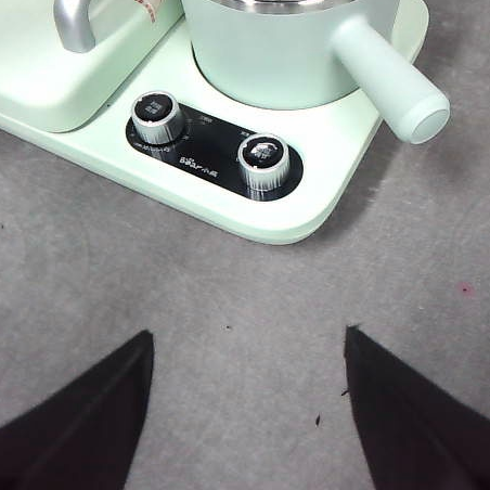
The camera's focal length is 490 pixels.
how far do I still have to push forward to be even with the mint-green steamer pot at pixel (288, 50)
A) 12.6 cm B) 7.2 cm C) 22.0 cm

C

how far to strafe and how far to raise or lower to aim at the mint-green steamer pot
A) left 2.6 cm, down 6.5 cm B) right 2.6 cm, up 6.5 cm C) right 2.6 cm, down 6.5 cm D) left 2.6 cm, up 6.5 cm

B

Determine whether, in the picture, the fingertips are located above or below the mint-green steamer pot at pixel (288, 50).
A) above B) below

B

